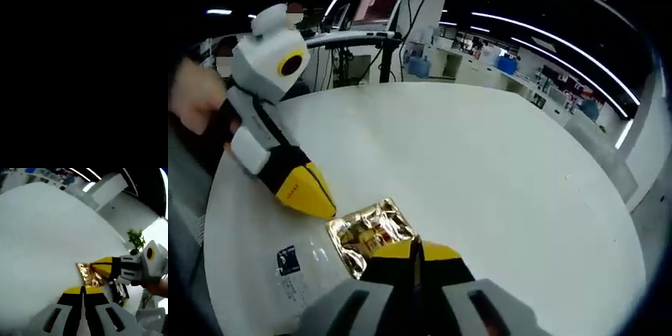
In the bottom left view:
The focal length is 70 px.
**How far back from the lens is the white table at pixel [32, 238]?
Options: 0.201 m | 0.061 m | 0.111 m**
0.111 m

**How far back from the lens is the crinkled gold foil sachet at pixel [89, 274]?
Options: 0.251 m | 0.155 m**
0.155 m

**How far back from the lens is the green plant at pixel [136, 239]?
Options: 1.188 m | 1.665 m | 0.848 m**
0.848 m

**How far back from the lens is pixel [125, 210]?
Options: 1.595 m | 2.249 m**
2.249 m

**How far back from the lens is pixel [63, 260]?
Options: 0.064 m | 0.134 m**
0.134 m

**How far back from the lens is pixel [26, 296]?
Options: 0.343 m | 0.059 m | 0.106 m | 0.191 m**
0.059 m

